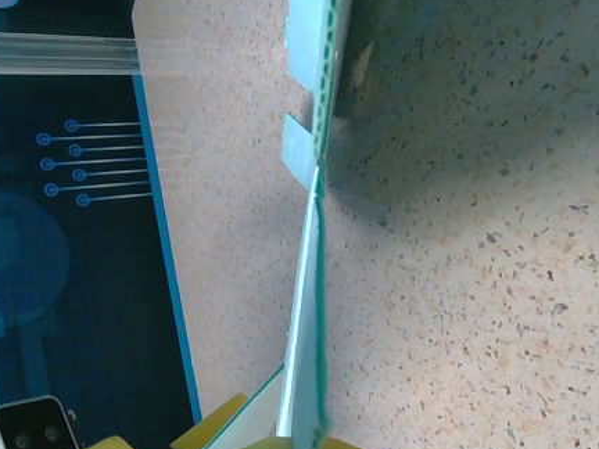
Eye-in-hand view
1. Compared with point 280,111, is point 528,354 farther from the camera?
nope
2. is point 544,162 more distant from the lens than point 418,216
nope
3. Is point 272,259 at less than 20 centimeters from the camera?
nope
4. How far apart are point 404,394 and point 418,216 in real space, point to point?
9.3 centimeters
5. What's the length of the vector from point 280,111 to point 576,89?
22.1 centimeters
6. How far away does point 404,394 sit from the point where this was shot?
27.4 centimeters
